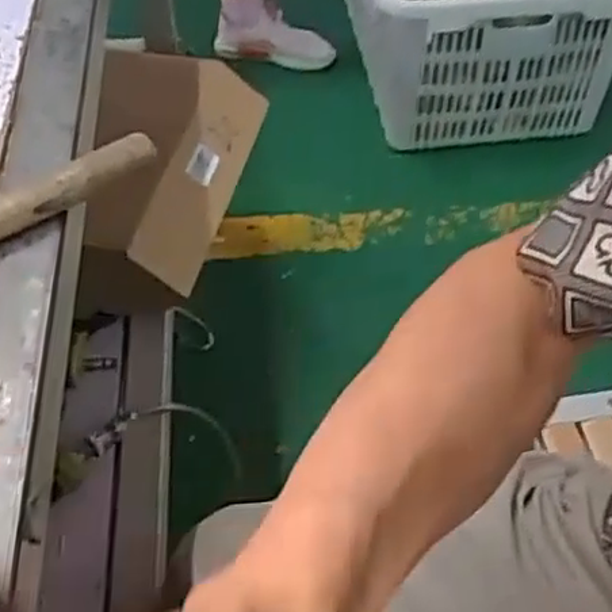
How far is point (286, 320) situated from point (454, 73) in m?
0.478

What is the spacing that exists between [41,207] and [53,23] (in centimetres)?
18.6

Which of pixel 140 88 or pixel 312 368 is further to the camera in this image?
pixel 312 368

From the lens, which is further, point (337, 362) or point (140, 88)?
point (337, 362)

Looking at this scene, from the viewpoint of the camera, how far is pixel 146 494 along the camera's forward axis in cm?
83.3

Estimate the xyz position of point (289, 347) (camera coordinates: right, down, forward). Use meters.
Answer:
(-0.025, 0.062, 1.368)

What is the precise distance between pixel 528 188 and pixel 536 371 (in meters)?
1.339

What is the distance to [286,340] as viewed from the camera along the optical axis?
1368 millimetres

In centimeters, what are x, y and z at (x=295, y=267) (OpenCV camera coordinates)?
(-1.6, -6.2, 144.1)

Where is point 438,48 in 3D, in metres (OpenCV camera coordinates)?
(0.202, -0.396, 1.363)

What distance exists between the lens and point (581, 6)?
1.333 m

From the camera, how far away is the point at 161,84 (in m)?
1.181

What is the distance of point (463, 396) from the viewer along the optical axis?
1.067ft

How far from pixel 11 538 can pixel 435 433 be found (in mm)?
190

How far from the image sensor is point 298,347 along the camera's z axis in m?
1.369

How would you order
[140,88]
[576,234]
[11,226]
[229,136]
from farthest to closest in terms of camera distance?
[140,88] → [229,136] → [11,226] → [576,234]

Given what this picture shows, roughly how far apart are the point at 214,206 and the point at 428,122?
0.628 m

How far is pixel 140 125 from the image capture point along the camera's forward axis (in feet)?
4.045

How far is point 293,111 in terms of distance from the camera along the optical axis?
155.9 cm

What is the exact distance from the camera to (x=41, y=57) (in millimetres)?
593

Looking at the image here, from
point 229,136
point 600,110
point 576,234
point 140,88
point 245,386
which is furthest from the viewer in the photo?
point 600,110

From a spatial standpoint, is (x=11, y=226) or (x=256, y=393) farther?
(x=256, y=393)

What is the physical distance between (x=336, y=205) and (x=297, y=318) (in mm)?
304
